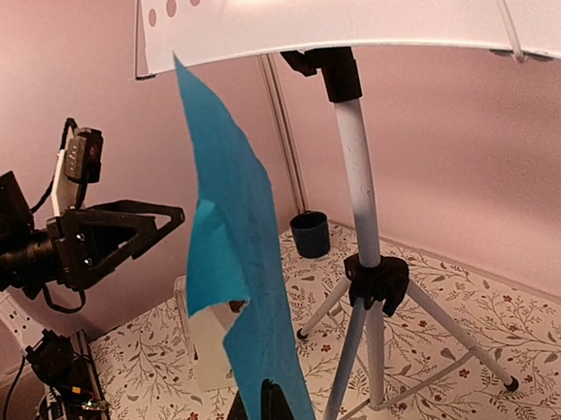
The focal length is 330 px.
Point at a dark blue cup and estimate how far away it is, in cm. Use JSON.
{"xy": [310, 233], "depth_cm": 74.8}
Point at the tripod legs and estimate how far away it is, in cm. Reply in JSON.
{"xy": [376, 356], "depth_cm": 31.6}
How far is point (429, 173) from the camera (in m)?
0.603
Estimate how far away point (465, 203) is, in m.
0.559
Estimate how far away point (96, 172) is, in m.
0.301
